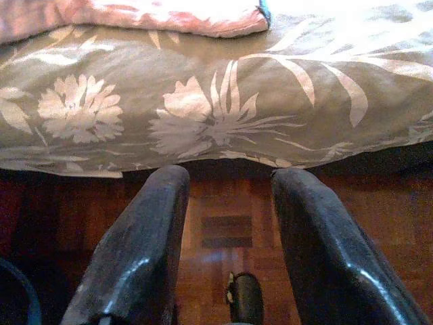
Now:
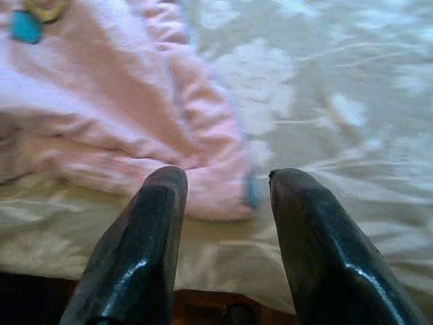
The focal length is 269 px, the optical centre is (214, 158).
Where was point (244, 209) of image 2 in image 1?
[260, 17]
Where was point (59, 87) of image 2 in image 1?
out of view
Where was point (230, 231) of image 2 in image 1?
[248, 47]
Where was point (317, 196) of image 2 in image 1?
on the gripper
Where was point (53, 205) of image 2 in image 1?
[86, 47]
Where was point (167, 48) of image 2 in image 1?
out of view
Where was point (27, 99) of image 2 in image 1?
out of view
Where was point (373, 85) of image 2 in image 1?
out of view
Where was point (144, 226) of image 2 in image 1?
on the gripper
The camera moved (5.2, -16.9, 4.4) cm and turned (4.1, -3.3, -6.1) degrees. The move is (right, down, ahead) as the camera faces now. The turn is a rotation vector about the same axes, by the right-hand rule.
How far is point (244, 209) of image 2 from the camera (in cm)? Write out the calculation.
In image 1: (260, 17)
Lens distortion: small
Without the rotation = (260, 17) rotated by (-4.1, 3.3, 6.1) degrees = (288, 45)
Disparity in y = 45 − 209 = -164 px
Pixels from centre = 45 − 158 = -113 px
Depth = (focal length × move down − pixels from centre × move ahead) / disparity = (269 × (-16.9) − (-113) × 4.4) / (-164) = (-4546.1 − (-497.2)) / (-164) = -4048.9 / (-164) = 24.7 cm
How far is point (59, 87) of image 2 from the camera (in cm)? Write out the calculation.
In image 1: out of view, so can't triangulate
Estimated depth ≈ 27.6 cm
